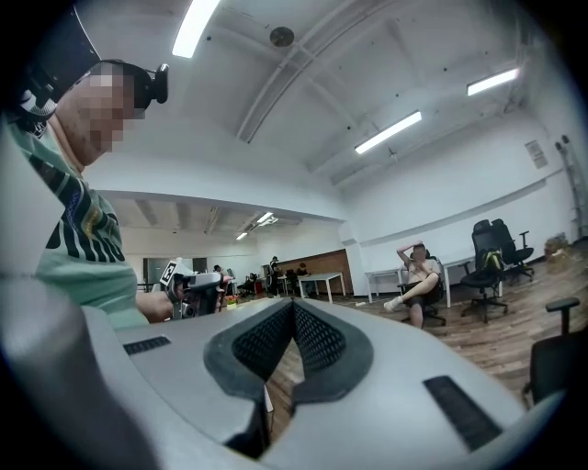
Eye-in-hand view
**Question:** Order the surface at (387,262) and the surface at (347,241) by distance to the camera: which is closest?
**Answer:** For the surface at (387,262) versus the surface at (347,241), closer to the camera is the surface at (387,262).

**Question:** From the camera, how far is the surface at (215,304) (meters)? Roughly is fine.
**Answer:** Along the camera's viewing axis, the surface at (215,304) is 0.3 m out.

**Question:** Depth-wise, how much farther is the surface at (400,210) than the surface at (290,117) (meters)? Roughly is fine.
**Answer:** Along the viewing axis, the surface at (400,210) lies beyond the surface at (290,117) by 0.8 m.

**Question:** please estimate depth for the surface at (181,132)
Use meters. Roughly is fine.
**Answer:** The surface at (181,132) lies at roughly 1.5 m from the camera.

